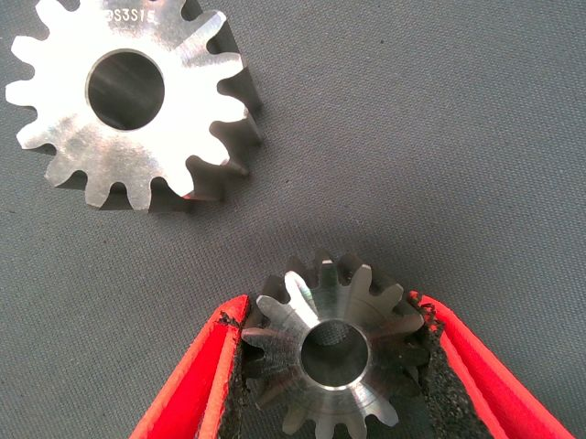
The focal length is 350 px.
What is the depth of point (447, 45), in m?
0.097
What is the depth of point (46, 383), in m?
0.102
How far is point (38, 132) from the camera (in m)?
0.069
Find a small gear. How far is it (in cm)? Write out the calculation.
Location: (336, 358)
Edge pixels: (252, 345), (418, 345)
Size in the image = 418 - 252 = 166 px
Physical size: about 3.8 cm
Distance = focal length * physical size / size in the image = 350 * 3.8 / 166 = 8.0 cm
